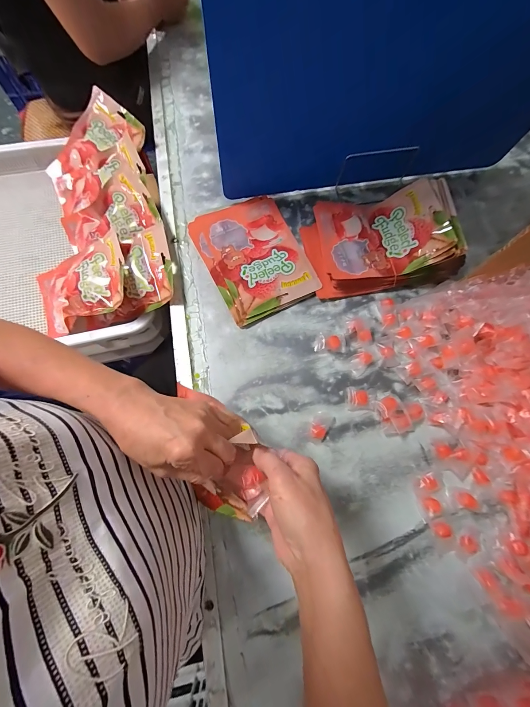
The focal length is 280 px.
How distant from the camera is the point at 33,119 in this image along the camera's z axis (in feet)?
2.706

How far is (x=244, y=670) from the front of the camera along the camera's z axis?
1.133ft

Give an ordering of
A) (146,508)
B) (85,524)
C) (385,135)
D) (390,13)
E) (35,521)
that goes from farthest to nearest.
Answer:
(385,135) > (390,13) > (146,508) > (85,524) > (35,521)

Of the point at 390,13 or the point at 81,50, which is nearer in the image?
the point at 390,13

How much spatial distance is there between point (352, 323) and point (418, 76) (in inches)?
18.09

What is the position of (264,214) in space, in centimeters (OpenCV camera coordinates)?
(-0.1, -27.0, 54.0)

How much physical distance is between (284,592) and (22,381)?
0.404 meters

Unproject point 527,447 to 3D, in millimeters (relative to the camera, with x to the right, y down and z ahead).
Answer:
(367, 131, 387)

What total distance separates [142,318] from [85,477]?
0.338m

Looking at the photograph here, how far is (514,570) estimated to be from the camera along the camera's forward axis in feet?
1.205

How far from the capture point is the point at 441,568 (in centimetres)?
38.6

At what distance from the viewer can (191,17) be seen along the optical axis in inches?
29.00

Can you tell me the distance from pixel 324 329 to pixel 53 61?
2.911 ft

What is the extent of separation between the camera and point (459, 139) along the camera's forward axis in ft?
1.939

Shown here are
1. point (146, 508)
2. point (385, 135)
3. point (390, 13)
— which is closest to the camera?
point (146, 508)

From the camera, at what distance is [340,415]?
0.444 metres

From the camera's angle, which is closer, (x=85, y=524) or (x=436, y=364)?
(x=85, y=524)

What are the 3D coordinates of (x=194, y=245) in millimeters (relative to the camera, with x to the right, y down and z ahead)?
(-133, -204, 522)

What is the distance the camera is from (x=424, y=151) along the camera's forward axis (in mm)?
619

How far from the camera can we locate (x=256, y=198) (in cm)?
54.8

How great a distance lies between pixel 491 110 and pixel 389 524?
2.589 ft

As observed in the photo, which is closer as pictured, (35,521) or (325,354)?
(35,521)

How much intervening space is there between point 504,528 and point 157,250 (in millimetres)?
697
